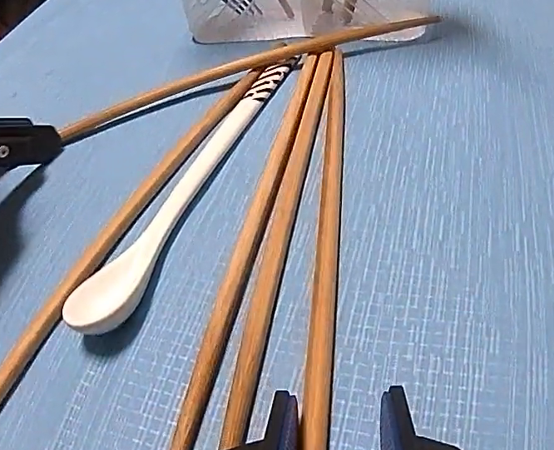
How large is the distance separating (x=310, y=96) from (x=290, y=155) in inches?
1.58

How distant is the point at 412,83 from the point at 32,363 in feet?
0.653

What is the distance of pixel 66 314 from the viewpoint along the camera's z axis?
0.147 m

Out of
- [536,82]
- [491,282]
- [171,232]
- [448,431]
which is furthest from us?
[536,82]

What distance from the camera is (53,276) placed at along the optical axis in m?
0.179

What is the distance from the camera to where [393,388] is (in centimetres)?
11.9

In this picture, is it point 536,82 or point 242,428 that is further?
point 536,82

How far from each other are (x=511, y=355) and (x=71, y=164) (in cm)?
20.3

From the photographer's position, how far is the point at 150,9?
1.192 feet

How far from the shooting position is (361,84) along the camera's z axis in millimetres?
235

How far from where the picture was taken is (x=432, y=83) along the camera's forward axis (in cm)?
22.9

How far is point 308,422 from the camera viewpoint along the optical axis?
124 millimetres

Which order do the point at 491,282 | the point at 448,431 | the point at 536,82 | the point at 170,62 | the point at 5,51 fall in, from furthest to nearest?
the point at 5,51 > the point at 170,62 > the point at 536,82 > the point at 491,282 > the point at 448,431

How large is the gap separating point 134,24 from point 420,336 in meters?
0.311

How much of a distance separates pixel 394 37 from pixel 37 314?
0.224m

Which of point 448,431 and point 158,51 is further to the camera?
point 158,51

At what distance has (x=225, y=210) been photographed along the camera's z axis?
0.187m

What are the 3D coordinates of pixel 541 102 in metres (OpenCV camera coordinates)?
(0.120, -0.060, 0.209)

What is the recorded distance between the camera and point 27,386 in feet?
0.482

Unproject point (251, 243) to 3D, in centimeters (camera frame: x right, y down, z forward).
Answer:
(-0.8, 0.6, 17.1)

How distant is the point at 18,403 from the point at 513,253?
168mm

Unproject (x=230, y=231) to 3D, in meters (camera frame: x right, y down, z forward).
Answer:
(-0.016, 0.002, 0.179)

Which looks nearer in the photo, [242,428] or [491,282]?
[242,428]
